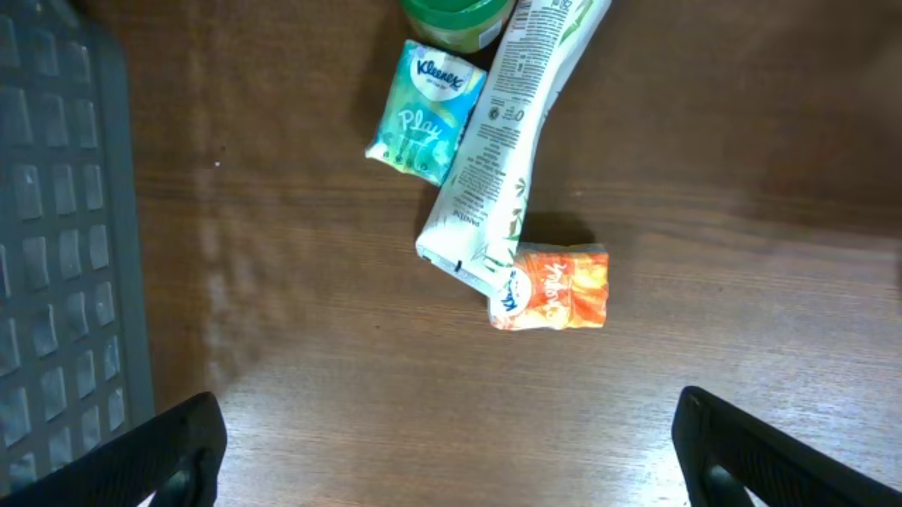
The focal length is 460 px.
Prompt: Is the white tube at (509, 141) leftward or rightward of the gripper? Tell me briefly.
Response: My answer: right.

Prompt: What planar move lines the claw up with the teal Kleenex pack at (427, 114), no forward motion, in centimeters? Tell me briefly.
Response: Just 1.4cm left and 2.8cm up.

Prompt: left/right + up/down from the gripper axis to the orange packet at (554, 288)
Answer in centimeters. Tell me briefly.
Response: It's 6.5cm right and 7.5cm down.

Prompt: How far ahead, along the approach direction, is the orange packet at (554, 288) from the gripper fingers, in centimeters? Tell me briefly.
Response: 18.1cm from the fingertips.

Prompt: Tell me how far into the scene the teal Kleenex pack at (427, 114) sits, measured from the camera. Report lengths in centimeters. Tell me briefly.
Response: I'd estimate 26.8cm.

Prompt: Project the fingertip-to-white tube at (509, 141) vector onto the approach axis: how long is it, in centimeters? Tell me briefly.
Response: About 18.6cm.

